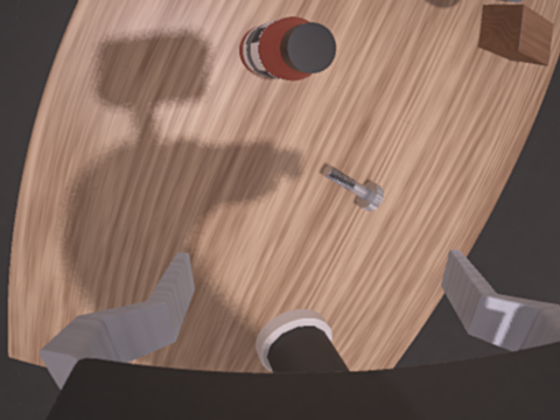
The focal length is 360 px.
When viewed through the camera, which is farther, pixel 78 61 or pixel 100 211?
pixel 100 211

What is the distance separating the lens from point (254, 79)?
279mm

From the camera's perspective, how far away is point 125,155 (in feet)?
0.88

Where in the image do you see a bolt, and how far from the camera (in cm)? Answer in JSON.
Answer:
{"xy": [365, 194], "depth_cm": 33.4}

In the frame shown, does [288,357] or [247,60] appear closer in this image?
[247,60]

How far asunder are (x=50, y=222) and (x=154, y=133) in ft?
0.40

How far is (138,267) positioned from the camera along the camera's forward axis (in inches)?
12.24

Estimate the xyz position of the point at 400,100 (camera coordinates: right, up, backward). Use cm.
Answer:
(11.9, 10.8, -32.9)

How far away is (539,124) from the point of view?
1547 mm

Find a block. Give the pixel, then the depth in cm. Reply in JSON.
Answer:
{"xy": [516, 34], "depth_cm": 27.9}

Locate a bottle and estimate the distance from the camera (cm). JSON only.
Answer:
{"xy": [287, 49], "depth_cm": 18.3}

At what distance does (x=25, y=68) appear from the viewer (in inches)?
31.22

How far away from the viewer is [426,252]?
0.43m

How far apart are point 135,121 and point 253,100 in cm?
9.7

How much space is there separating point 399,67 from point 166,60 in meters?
0.21

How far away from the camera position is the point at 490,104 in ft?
1.21

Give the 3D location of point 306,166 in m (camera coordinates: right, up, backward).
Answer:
(0.024, 0.040, -0.325)

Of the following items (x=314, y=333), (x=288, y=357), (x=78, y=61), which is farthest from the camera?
(x=314, y=333)

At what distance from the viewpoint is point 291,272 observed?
368 mm

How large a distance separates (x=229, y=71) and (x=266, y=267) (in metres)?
0.19
